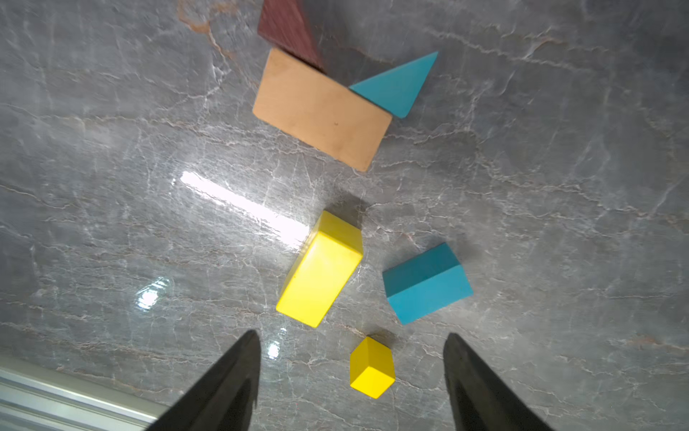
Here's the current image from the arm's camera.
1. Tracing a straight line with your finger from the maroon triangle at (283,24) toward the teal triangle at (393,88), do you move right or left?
right
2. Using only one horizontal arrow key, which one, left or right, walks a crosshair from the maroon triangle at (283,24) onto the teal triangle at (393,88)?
right
